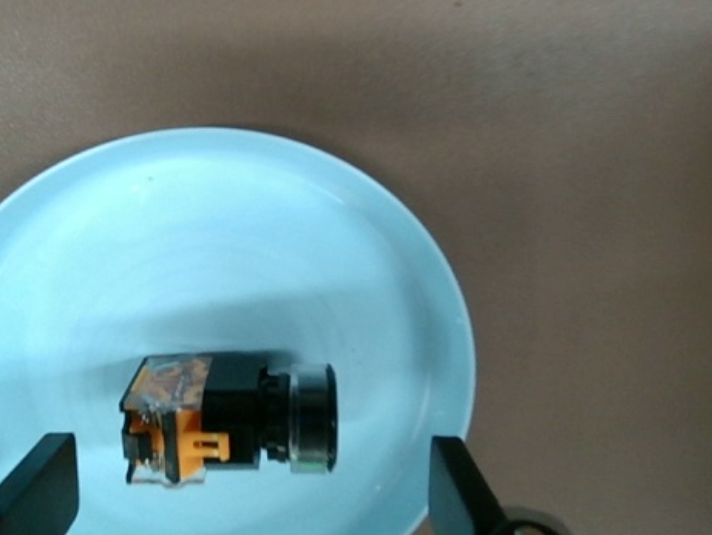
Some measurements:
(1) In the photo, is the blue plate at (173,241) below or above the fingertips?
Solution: above
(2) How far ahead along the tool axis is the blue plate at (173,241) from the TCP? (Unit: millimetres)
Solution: 43 millimetres
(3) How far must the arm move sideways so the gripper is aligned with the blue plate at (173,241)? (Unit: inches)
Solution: left: 1.1 inches
